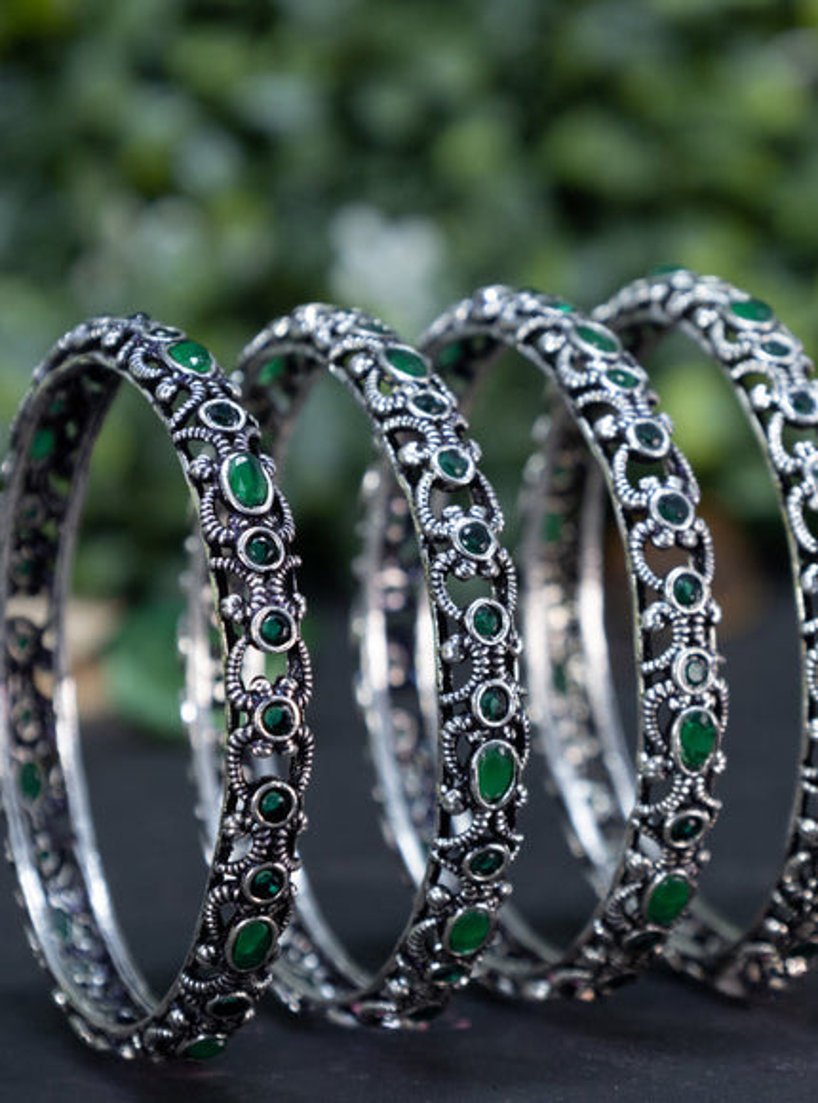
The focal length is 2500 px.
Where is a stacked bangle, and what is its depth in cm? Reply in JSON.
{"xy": [457, 653], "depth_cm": 23.5}
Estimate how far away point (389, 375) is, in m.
0.246
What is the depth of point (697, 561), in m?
0.244
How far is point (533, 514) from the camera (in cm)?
31.1
